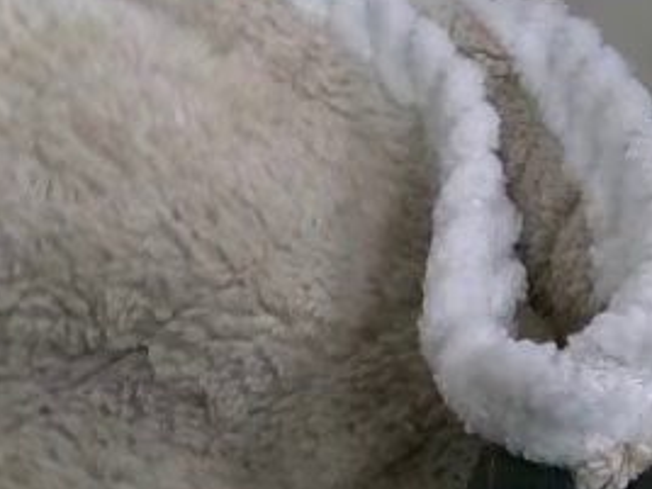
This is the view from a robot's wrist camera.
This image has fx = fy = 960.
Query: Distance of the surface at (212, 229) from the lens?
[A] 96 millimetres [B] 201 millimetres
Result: A
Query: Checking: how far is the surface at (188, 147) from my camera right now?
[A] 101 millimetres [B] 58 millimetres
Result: A
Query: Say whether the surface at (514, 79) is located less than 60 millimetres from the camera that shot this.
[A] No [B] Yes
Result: A
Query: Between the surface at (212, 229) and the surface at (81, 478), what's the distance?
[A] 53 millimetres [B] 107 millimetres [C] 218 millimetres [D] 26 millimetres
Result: D
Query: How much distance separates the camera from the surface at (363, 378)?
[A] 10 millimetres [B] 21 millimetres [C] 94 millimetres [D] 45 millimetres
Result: C
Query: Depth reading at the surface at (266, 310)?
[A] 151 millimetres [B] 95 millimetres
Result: B
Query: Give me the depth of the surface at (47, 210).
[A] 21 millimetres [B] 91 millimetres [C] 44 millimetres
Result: B
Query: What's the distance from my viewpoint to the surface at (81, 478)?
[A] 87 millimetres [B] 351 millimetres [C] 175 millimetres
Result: A
